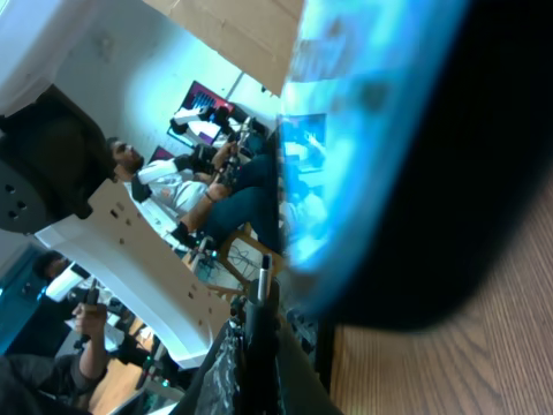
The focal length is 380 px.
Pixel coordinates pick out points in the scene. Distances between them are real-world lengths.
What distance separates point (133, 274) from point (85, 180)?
0.09 meters

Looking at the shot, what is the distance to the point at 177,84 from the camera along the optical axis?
326.6 cm

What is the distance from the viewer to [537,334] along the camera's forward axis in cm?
27.2

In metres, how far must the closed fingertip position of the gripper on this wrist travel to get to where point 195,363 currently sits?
0.30

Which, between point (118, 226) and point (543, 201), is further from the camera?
point (543, 201)

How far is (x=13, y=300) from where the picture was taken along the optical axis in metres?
3.04

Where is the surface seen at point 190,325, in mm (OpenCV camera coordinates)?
(-79, 109, 344)

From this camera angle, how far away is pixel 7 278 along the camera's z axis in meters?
3.09

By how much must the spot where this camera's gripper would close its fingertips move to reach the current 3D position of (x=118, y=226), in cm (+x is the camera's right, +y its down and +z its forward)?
(-12.8, -1.9, 20.8)

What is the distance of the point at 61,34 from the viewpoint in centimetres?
21.3

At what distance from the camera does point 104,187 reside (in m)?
0.30

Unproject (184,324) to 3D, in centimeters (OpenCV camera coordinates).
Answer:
(-8.4, 10.7, 34.1)

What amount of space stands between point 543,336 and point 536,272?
0.05 m

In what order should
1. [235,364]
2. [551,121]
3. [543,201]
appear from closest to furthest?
[235,364] → [543,201] → [551,121]

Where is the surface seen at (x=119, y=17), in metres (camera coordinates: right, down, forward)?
(-1.319, -1.590, 3.076)

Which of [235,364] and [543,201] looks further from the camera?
[543,201]

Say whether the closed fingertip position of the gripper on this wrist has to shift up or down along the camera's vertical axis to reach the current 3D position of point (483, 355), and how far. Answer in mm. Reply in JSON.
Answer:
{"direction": "down", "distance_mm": 83}

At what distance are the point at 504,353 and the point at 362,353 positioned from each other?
0.16 meters

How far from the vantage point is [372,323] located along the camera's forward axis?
428mm

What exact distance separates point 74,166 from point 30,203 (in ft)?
0.15

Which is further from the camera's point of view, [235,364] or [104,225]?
[104,225]

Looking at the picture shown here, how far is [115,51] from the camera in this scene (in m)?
3.18

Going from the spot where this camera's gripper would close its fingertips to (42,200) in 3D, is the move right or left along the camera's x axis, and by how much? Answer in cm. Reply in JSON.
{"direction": "left", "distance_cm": 15.2}

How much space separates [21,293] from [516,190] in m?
3.71

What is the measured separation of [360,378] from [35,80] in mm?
394

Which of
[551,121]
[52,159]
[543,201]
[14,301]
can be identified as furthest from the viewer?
[14,301]

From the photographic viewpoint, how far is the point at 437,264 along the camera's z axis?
0.39 metres
